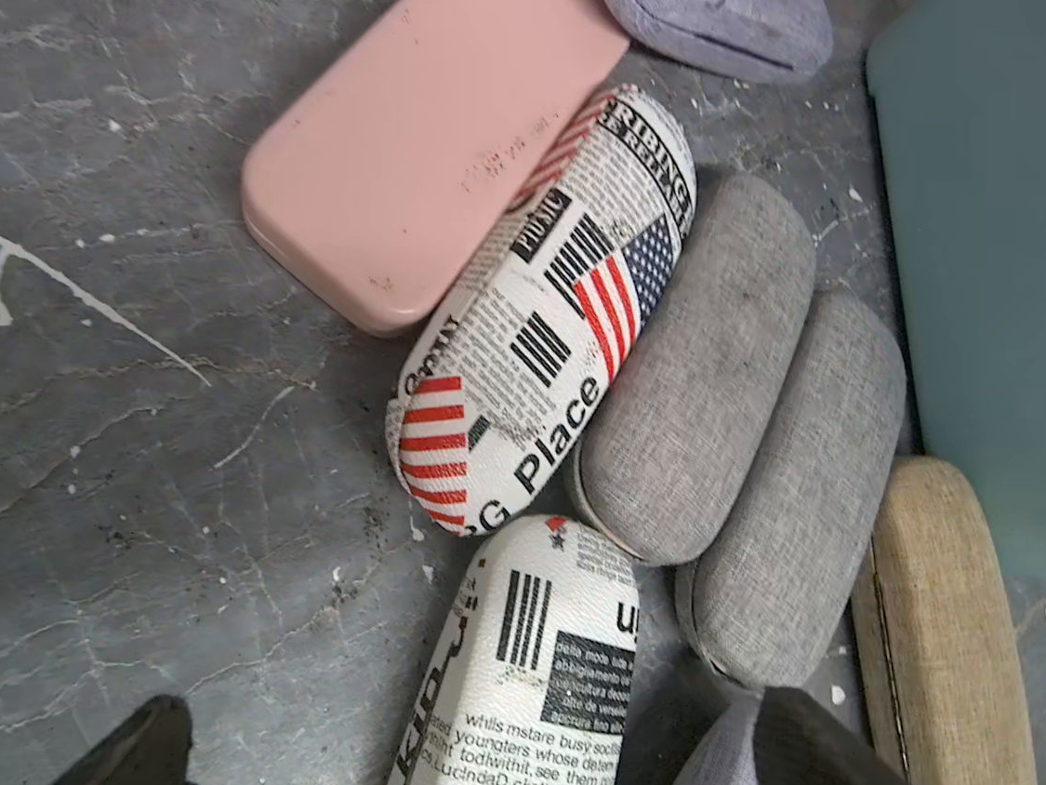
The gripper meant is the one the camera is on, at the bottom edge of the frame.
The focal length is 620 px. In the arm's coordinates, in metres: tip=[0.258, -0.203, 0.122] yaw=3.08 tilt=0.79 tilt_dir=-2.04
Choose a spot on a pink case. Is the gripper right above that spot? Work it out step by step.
Pink case: pixel (383, 175)
Spot straight below the gripper: (346, 644)
Error right in the image ≈ -0.001 m
Error up in the image ≈ 0.133 m
Image right, in the arm's axes = (cos(yaw), sin(yaw)) = (cos(3.08), sin(3.08)) = (-0.998, 0.062)
Image up, in the arm's axes = (-sin(yaw), cos(yaw)) = (-0.062, -0.998)
Move = error right × image right + error up × image up = -0.001 × (-0.998, 0.062) + 0.133 × (-0.062, -0.998) = (-0.007, -0.133) m
Goal = tip + move = (0.258, -0.203) + (-0.007, -0.133) = (0.251, -0.336) m
Length of the move = √((-0.007)² + (-0.133)²) = 0.133 m
Lined up (within 0.02 m)? 0.133 ≥ 0.02, so no
